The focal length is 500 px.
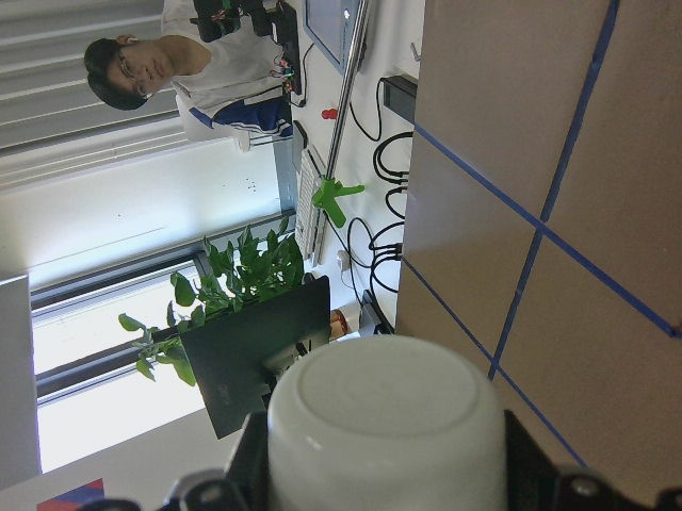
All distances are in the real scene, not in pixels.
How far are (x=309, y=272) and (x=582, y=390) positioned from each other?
120.6cm

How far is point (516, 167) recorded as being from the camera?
1.689 ft

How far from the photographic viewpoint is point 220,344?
0.982 m

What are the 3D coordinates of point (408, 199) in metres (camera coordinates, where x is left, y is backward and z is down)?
(-0.098, -0.743, -0.084)

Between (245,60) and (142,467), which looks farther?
(142,467)

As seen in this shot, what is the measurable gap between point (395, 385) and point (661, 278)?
1.229 feet

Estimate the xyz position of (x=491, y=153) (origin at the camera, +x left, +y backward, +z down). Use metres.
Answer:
(-0.162, -0.543, -0.111)

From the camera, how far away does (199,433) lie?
248.2 centimetres

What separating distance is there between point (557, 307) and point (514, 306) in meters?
0.074

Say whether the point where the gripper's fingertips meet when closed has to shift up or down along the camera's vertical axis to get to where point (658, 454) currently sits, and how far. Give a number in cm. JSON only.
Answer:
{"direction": "down", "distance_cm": 13.1}

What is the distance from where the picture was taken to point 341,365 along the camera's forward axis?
0.132 meters

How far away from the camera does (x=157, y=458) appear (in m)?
2.404

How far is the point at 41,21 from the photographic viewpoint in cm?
277.2

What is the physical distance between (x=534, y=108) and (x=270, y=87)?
112.9 centimetres

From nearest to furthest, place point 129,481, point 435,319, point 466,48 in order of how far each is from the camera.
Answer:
point 466,48 < point 435,319 < point 129,481

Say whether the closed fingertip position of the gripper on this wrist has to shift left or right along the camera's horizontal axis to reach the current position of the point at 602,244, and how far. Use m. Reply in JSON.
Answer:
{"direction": "right", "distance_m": 0.221}

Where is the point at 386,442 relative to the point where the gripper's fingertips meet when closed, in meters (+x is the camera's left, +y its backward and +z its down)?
(0.003, 0.057, -0.019)

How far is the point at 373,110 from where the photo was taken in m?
0.907

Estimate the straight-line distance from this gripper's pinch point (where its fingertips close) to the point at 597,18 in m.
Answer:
0.375

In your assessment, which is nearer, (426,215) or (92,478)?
(426,215)

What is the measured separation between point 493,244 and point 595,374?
17.7cm

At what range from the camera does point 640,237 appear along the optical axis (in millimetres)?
408

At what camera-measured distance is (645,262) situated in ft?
1.351

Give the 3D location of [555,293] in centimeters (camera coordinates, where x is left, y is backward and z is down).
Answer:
(-22.4, -52.2, 4.0)

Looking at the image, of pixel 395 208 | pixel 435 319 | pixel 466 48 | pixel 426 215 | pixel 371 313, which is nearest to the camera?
pixel 466 48

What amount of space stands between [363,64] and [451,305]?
459mm

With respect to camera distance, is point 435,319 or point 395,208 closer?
point 435,319
